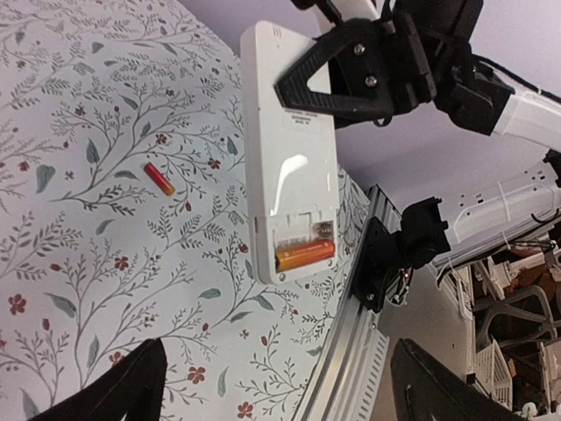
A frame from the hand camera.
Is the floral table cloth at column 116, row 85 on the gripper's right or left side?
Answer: Left.
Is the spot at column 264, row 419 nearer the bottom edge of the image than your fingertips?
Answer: Yes.
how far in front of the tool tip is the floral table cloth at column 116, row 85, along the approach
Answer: Approximately 298 mm.
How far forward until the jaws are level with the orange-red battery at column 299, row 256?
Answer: Approximately 61 mm.
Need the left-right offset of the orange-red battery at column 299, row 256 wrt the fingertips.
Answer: 10 mm right.
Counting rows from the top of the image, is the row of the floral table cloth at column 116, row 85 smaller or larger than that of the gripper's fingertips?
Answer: Smaller.
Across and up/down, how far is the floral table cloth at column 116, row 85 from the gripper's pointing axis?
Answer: 210 mm left; 91 mm up.
